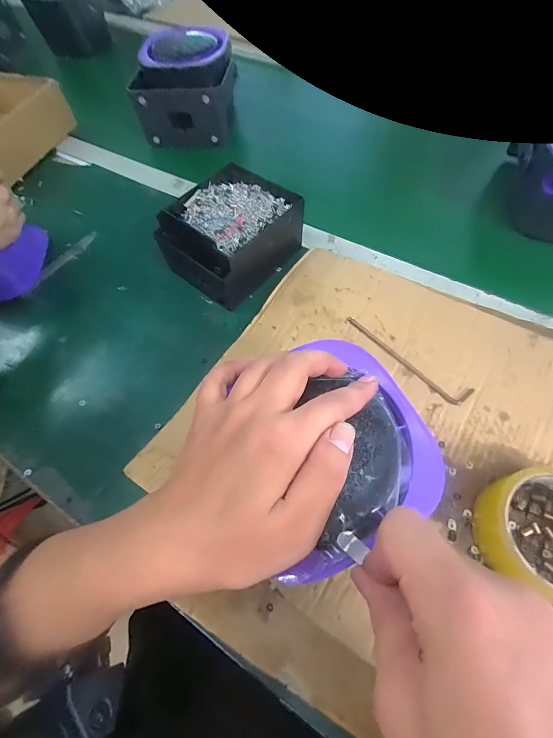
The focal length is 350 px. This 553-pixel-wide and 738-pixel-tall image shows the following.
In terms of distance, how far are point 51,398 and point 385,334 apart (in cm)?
37.6

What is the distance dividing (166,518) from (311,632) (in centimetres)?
15.9

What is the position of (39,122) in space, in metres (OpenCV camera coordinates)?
(-0.382, -0.396, 0.559)

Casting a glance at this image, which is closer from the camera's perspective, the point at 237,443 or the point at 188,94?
the point at 237,443

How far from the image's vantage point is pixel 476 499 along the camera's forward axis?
295mm

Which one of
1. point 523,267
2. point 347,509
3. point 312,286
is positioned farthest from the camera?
point 523,267

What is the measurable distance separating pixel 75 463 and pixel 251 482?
0.257 meters

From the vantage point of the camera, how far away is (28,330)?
434 millimetres

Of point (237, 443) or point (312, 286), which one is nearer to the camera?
point (237, 443)

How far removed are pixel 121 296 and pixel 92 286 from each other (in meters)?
0.047

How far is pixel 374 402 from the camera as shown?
0.772ft

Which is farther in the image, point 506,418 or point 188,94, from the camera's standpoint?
point 188,94

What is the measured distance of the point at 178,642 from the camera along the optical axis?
1.293 feet

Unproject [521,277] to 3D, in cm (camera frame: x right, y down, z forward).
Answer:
(37.7, -14.1, 53.6)

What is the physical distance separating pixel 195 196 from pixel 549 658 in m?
0.459

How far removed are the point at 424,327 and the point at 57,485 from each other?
0.400 metres

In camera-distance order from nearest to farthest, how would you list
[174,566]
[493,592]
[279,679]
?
[493,592]
[174,566]
[279,679]

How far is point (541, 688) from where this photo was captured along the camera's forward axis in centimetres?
10.2

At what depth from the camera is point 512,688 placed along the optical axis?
0.102 m

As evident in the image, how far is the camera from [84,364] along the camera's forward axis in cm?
40.3

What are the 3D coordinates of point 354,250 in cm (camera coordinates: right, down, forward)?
(10.0, -15.3, 44.7)

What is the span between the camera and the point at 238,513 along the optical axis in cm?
16.5

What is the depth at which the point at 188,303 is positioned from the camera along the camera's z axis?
1.386 ft
